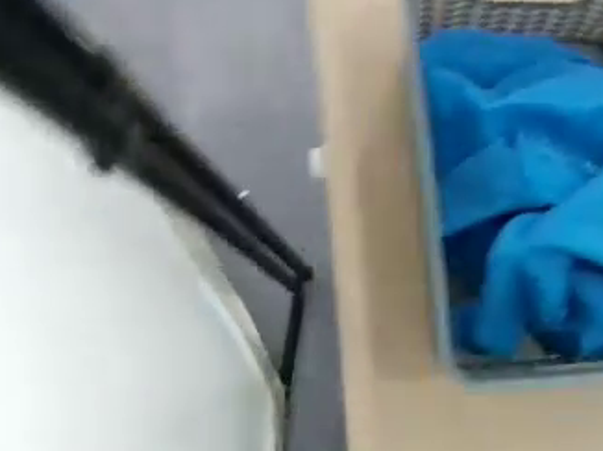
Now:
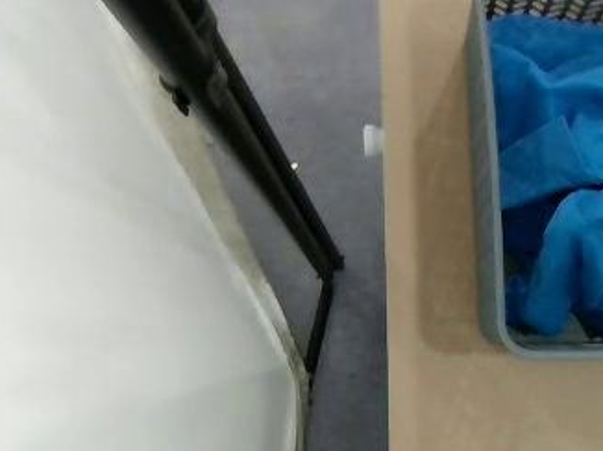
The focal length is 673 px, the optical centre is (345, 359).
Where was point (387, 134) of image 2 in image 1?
[329, 158]
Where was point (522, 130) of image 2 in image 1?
[461, 154]
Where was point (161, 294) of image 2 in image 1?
[126, 323]
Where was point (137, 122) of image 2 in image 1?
hidden
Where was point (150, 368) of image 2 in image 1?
[117, 401]
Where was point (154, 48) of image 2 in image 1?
[61, 121]
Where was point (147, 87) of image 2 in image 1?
hidden
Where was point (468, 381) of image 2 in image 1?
[424, 406]
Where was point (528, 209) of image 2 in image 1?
[475, 233]
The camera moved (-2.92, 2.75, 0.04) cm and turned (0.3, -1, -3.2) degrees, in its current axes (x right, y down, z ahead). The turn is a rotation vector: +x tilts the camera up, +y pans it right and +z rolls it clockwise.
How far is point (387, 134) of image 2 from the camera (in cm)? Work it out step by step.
Same point in image 1: (329, 158)
Lens distortion: too large to triangulate
Estimated depth ~ 54.0 cm
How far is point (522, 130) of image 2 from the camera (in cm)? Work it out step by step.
Same point in image 1: (461, 154)
Lens distortion: too large to triangulate
Estimated depth ~ 47.6 cm
